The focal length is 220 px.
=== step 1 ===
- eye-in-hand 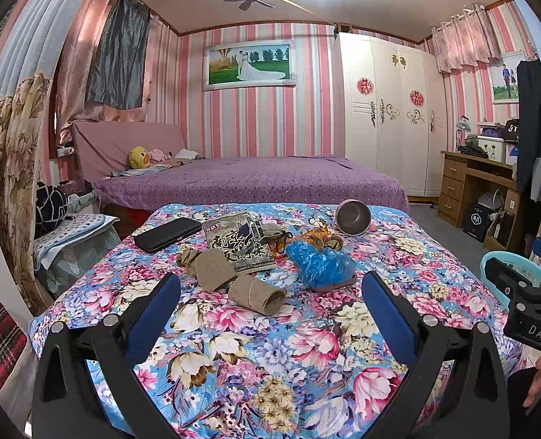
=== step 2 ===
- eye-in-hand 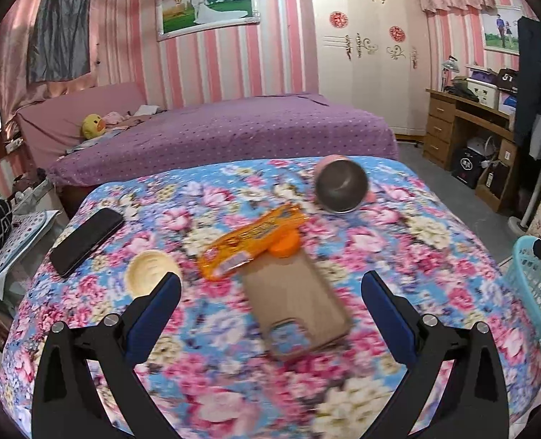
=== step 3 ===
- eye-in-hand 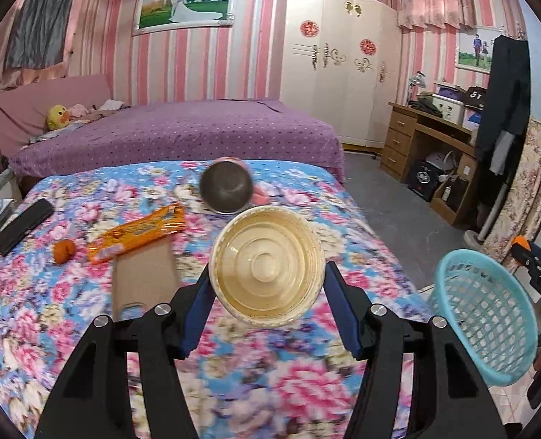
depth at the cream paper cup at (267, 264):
0.11 m.
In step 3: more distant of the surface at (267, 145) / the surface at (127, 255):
The surface at (267, 145).
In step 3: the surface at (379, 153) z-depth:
2.58 m.
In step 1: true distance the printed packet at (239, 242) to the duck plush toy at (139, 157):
1.88 m.
